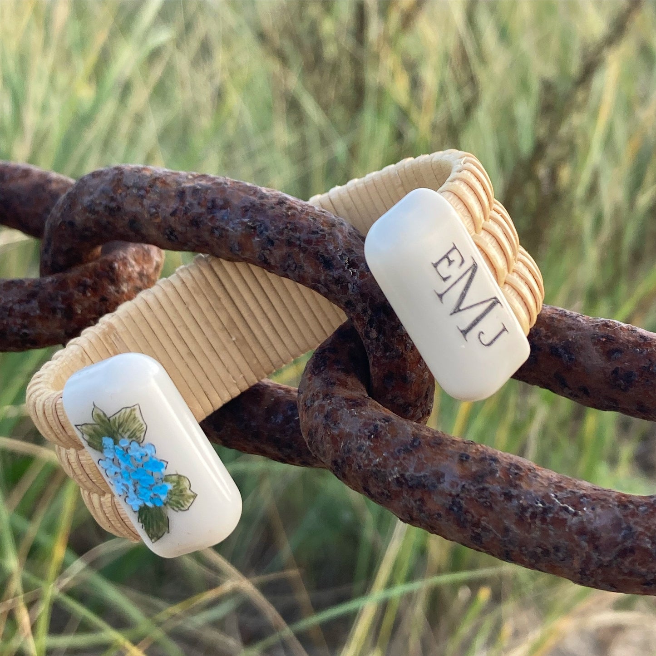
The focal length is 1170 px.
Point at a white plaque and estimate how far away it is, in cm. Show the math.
Position in the image: (445, 295)
Endpoints: (396, 204), (496, 390)
Apparent size = sqrt((496 - 396)^2 + (390 - 204)^2) = 211 px
Physical size ≈ 2.5 cm
Distance from the camera = focal length * physical size / apparent size = 1170 * 2.5 / 211 = 13.9 cm
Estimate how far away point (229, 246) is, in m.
0.153
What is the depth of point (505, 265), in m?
0.145
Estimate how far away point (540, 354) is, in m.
0.157
